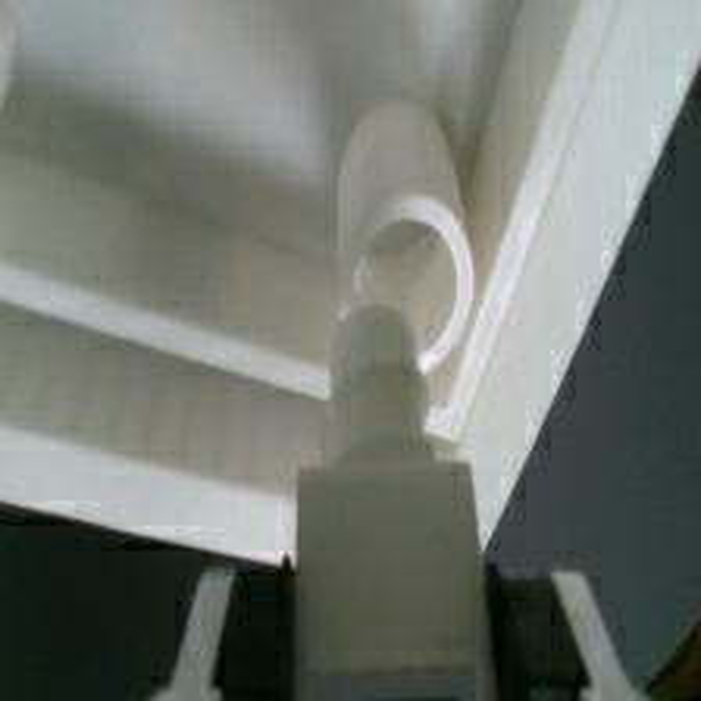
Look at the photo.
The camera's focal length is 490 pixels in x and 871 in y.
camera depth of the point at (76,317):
12.0 cm.
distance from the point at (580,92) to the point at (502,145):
2.2 cm.
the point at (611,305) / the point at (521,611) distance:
11.0 cm.
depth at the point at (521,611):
7.3 cm.
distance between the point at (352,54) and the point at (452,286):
4.1 cm.
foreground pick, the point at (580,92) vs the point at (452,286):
The point at (580,92).
